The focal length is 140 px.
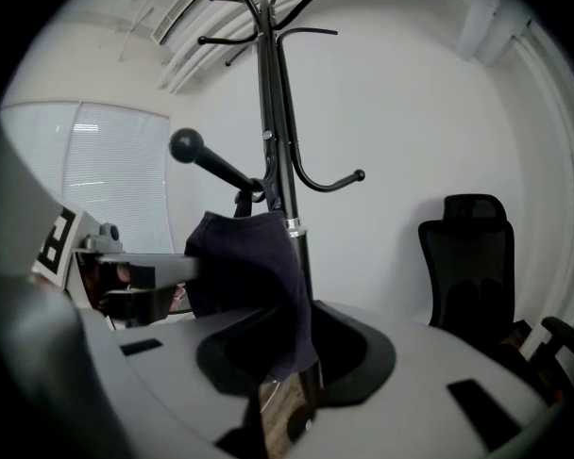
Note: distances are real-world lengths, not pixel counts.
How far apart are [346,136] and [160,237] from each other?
1.79 metres

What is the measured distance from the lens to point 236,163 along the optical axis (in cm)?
106.7

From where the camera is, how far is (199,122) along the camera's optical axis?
4.112ft

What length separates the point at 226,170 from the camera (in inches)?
4.47

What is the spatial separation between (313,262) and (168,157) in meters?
1.86

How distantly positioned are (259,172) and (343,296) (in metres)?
1.02

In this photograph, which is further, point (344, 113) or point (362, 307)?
point (362, 307)

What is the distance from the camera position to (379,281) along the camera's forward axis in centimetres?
70.4

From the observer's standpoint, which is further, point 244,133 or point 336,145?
point 244,133

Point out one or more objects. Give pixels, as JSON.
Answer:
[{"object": "cloth", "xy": [246, 264]}]

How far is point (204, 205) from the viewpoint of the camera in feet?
4.07

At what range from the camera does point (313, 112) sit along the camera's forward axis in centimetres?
72.5

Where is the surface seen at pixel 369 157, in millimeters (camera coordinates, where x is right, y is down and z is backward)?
(432, -380, -638)

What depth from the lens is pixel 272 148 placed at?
16.2cm

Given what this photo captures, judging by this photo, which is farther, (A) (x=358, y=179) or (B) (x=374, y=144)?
(B) (x=374, y=144)

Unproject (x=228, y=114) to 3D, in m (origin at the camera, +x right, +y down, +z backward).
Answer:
(-0.540, -1.056, -1.053)

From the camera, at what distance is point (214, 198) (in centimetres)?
117.6

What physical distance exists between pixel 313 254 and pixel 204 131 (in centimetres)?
163.1
